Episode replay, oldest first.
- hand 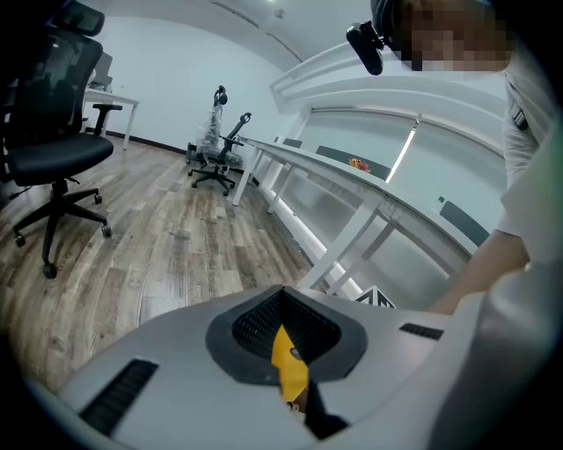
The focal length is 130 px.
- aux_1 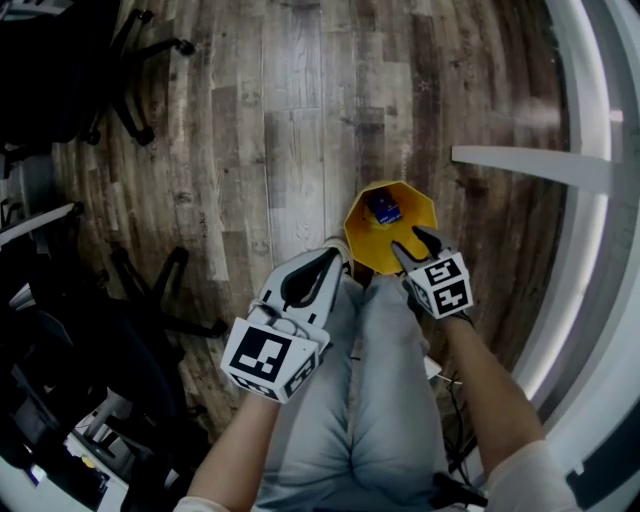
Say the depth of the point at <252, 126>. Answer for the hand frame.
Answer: 2.383 meters.
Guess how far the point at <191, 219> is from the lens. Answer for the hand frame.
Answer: 0.904 meters.
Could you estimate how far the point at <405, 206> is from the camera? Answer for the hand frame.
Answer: 0.279 meters.
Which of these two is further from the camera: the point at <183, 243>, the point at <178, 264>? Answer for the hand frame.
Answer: The point at <183, 243>.
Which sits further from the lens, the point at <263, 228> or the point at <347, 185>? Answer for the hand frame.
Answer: The point at <263, 228>.
